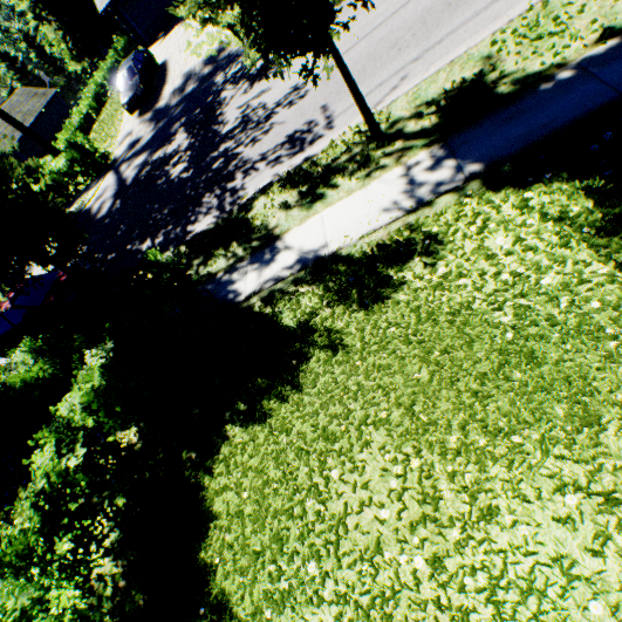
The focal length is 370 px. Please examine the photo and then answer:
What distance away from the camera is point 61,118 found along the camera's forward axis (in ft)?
115

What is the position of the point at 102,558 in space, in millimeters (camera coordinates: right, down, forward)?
(-2704, 3206, 4542)

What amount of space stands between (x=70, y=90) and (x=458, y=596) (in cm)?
8606

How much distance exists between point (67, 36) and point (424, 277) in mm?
67794

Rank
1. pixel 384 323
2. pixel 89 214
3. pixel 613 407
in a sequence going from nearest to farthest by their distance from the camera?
pixel 613 407
pixel 384 323
pixel 89 214

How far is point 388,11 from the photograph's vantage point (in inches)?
393

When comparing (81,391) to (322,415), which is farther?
(81,391)

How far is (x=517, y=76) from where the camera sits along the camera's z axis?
595 cm

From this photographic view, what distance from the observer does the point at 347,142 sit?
25.0 feet

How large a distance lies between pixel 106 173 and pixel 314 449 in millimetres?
21259

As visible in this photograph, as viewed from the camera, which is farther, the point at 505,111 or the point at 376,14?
the point at 376,14

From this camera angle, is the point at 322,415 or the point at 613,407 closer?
the point at 613,407

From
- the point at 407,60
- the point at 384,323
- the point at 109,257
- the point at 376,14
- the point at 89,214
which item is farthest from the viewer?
the point at 89,214

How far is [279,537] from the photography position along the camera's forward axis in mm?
3703

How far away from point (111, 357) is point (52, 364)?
7.22ft

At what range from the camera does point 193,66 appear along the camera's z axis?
776 inches

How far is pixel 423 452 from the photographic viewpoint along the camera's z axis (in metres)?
3.58

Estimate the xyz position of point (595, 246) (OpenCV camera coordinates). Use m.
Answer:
(2.79, -0.62, 3.91)

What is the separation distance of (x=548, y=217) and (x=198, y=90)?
17499mm

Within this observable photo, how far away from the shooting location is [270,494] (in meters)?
4.11

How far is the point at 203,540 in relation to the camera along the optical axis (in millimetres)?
4226

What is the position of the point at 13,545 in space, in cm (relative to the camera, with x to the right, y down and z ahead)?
(-305, 241, 355)

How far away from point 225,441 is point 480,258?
4.04m
